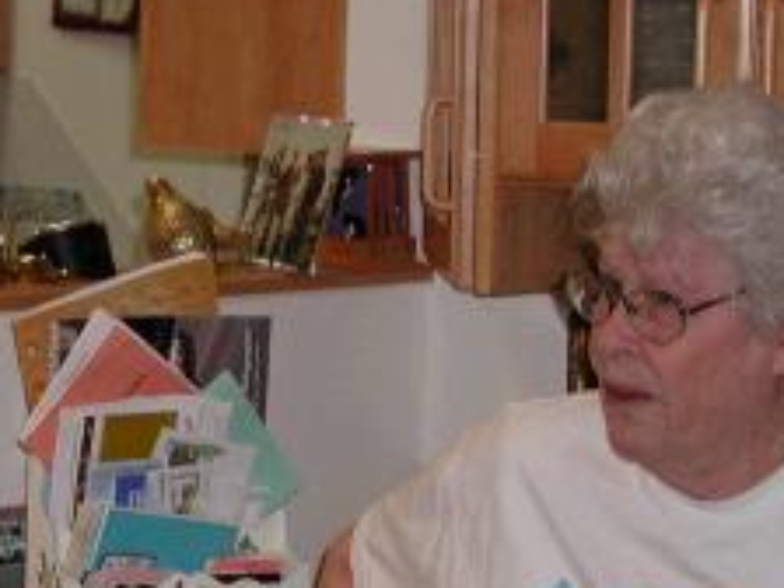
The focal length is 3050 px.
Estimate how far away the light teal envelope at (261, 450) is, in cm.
288.5
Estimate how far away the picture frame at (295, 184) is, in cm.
319.3
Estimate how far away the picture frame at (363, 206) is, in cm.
321.9
